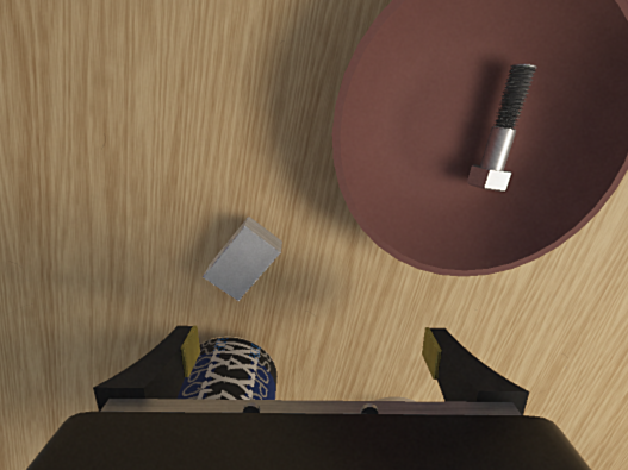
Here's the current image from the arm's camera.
The scene depth at the block seen at (x=243, y=258) is 16.8 centimeters.
In this image, the depth of the bowl seen at (x=453, y=94) is roughly 15.8 centimeters.
Measured from the camera, the farther of the spot at pixel (x=235, y=221) and the bolt seen at (x=503, y=131) is the spot at pixel (x=235, y=221).
The camera is separated from the spot at pixel (x=603, y=236) by 18.8 centimeters.
